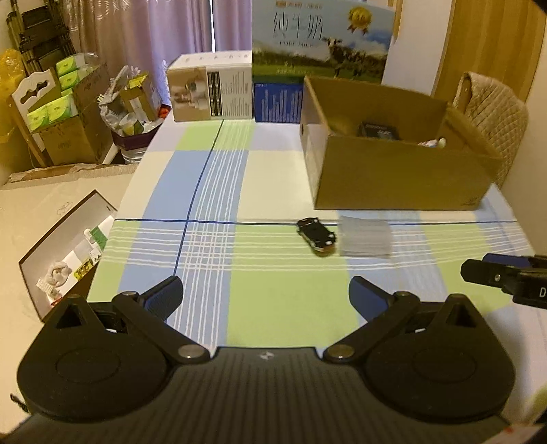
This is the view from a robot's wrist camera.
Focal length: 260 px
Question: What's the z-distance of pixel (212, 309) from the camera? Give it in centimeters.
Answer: About 27.1 centimeters.

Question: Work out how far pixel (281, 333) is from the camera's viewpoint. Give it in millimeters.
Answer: Close to 253 millimeters.

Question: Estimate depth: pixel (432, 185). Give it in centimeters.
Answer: It's about 32.5 centimeters away.

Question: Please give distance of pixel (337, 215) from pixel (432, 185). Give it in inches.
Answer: That's roughly 6.2 inches.

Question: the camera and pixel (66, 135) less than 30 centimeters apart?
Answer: no

